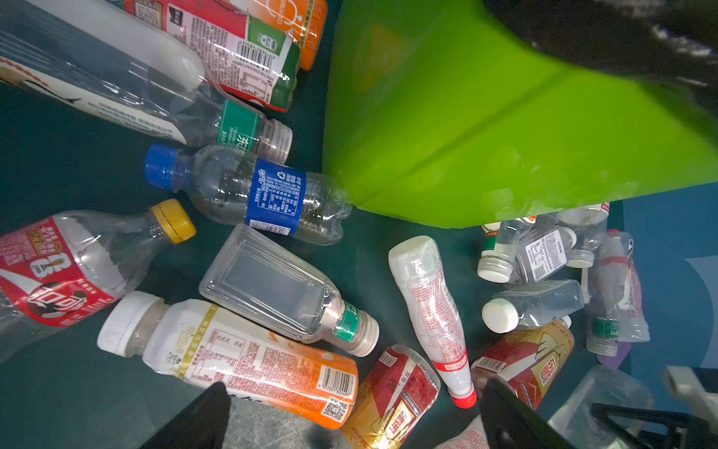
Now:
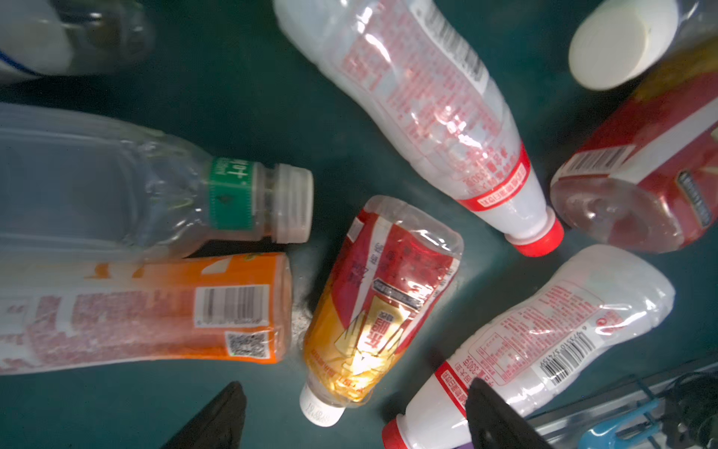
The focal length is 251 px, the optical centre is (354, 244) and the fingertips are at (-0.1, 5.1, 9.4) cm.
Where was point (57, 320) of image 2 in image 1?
[256, 358]
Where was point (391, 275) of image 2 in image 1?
[410, 391]
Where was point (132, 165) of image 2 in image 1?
[326, 295]
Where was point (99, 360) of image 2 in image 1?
[251, 392]
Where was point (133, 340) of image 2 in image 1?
[281, 384]
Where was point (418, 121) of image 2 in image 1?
[432, 321]
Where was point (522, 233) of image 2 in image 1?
[458, 391]
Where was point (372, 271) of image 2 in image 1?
[402, 386]
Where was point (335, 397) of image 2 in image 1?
out of view
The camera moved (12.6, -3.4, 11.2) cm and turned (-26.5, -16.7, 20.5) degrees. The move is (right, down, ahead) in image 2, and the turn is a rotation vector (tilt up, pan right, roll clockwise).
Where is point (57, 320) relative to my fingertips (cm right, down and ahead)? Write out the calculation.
Match in image 1: (256, 358)
Lens distortion: small
Without the rotation = (256, 358) rotated by (26.5, 16.7, -20.5) degrees = (359, 245)
Parallax in x = 359 − 57 = 302 px
Pixels from centre = 359 − 354 = 5 px
Depth = (focal length × move right − pixels from centre × move ahead) ÷ parallax = (251 × 12.6 − 5 × 11.2) ÷ 302 = (3162.6 − 56) ÷ 302 = 3106.6 ÷ 302 = 10.3 cm
Right of the camera ≈ -12.2 cm
Down from the camera ≈ 2.9 cm
Offset = (right, down, depth) − fingertips = (-12.2, 2.9, 10.3) − (-0.1, 5.1, 9.4) = (-12.1, -2.2, 0.9) cm
Would the fingertips close on that exact spot? no
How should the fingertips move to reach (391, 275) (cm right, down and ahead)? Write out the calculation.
Match in image 1: (410, 391)
Lens distortion: small
Without the rotation = (410, 391) rotated by (26.5, 16.7, -20.5) degrees = (511, 231)
Parallax in x = 511 − 391 = 120 px
Pixels from centre = 511 − 354 = 157 px
Depth = (focal length × move right − pixels from centre × move ahead) ÷ parallax = (251 × 12.6 − 157 × 11.2) ÷ 120 = (3162.6 − 1758.4) ÷ 120 = 1404.2 ÷ 120 = 11.7 cm
Right of the camera = (x − centre x) × depth ÷ focal length = (391 − 354) × 11.7 ÷ 251 = 1.7 cm
Down from the camera = (y − centre y) × depth ÷ focal length = (275 − 244) × 11.7 ÷ 251 = 1.4 cm
Offset = (right, down, depth) − fingertips = (1.7, 1.4, 11.7) − (-0.1, 5.1, 9.4) = (1.8, -3.7, 2.3) cm
Would the fingertips close on that exact spot? no
